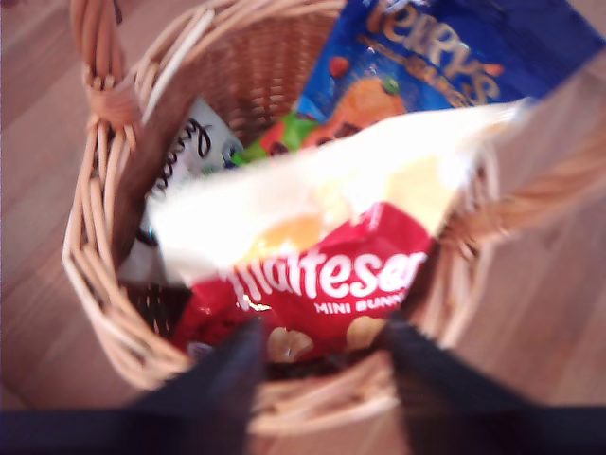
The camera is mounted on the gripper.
**How far from point column 526, row 129 is the dark blue bag at column 446, row 57?**
approximately 18.7 cm

**Please tell me whether the red logo at column 322, row 275 or point column 426, row 404 is farther from the camera.**
the red logo at column 322, row 275

**Estimate how far from the lens the white script bag at column 193, row 147 is.**
approximately 22.4 cm

**Tell me how much more distant point column 526, row 129 is than point column 267, row 29.**
approximately 12.8 cm

**How far into the scene is the woven basket at column 96, row 265, counting from the camera?**
approximately 17.3 cm

**Does the gap between the lens and the dark blue bag at column 446, row 57 exceed 40 cm?**
no

**closer one? point column 61, row 374 / point column 573, row 71**
point column 573, row 71

**am i right that point column 168, row 348 is further from camera than point column 65, row 124**
no

